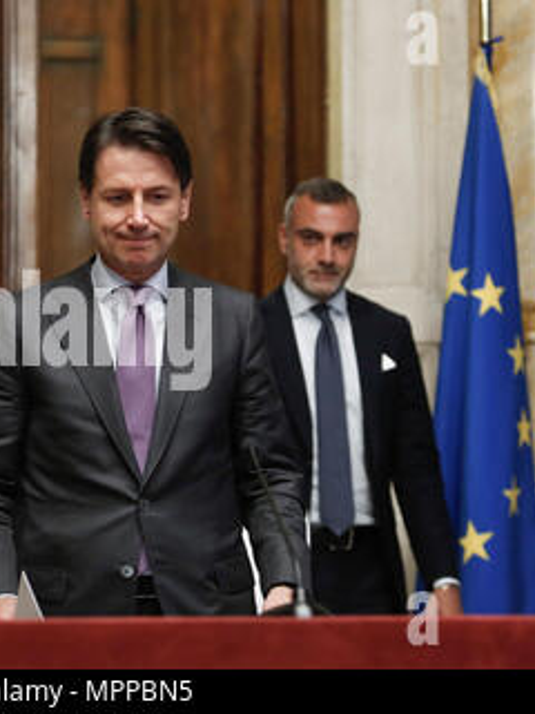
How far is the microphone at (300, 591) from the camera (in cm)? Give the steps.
Edges: (251, 447), (325, 615)
True size across the line of sight ≈ 21.9 cm
Size in pixels = sqrt((325 - 251)^2 + (615 - 447)^2) = 184 px
Focal length ≈ 2370 px
Distance = focal length * true size / size in pixels = 2370 * 21.9 / 184 = 282.1 cm
